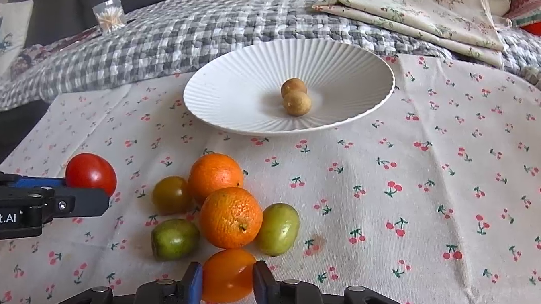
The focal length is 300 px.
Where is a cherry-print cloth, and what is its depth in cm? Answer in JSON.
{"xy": [428, 176], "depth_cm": 20.3}
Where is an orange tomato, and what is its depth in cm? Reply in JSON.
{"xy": [227, 274], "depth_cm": 16.3}
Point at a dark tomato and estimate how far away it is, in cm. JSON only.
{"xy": [170, 194], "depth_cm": 22.6}
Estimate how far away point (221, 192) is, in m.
0.174
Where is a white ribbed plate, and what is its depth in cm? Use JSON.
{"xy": [227, 96], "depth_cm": 31.7}
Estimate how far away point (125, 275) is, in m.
0.202
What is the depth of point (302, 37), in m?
0.364
